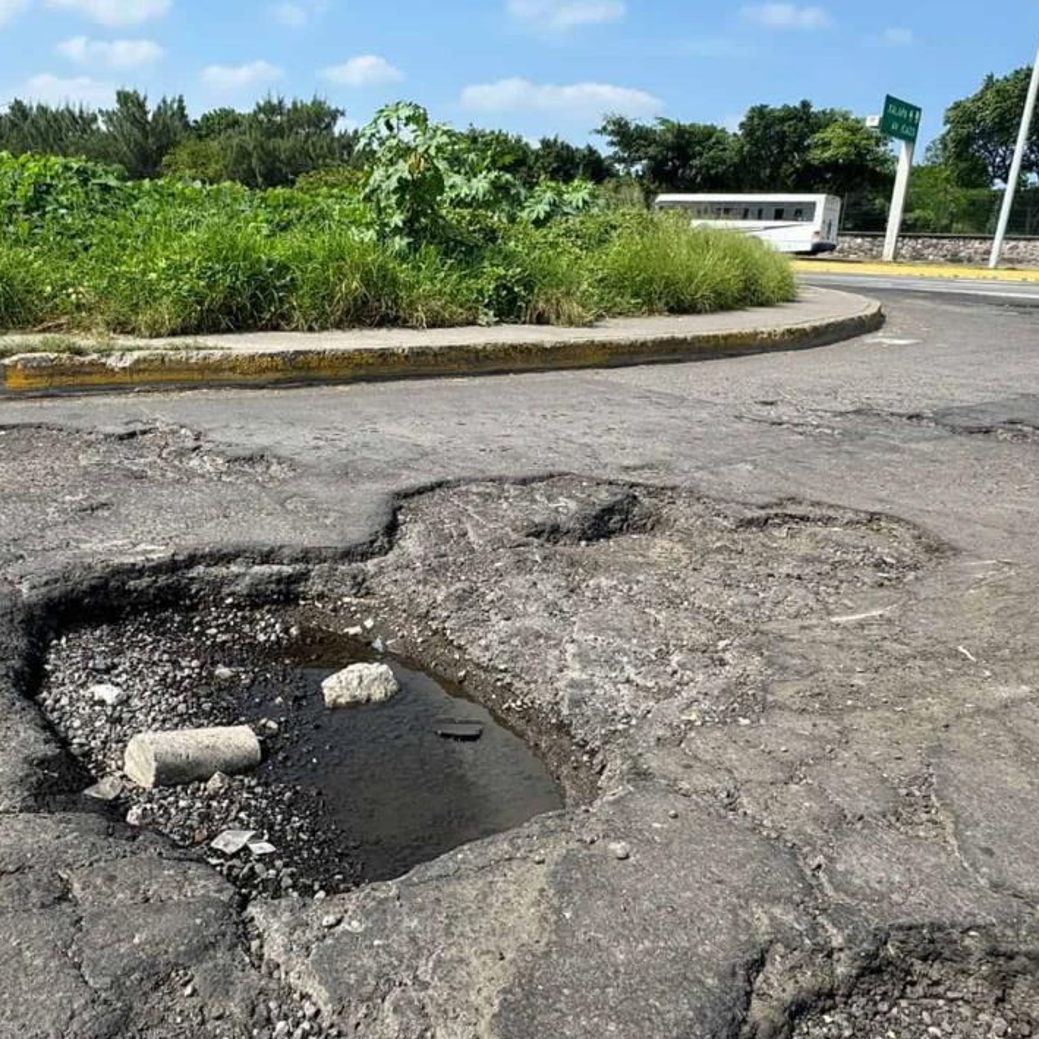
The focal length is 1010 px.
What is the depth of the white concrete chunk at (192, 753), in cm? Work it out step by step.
Endpoints: (122, 762), (262, 750)
True span ≈ 28.7 cm
Apparent span = √((262 − 122)² + (762 − 750)²) = 141 px
Depth = focal length × true span ÷ apparent span = 1010 × 28.7 ÷ 141 = 205.6 cm
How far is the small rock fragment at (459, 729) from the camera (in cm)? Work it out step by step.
Endpoints: (434, 729), (484, 729)
True span ≈ 11.7 cm
Apparent span = 484 − 434 = 50 px
Depth = focal length × true span ÷ apparent span = 1010 × 11.7 ÷ 50 = 236.3 cm
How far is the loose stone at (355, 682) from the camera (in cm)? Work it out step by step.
Endpoints: (320, 690), (397, 679)
True span ≈ 19.0 cm
Apparent span = √((397 − 320)² + (690 − 679)²) = 78 px
Depth = focal length × true span ÷ apparent span = 1010 × 19.0 ÷ 78 = 246.0 cm
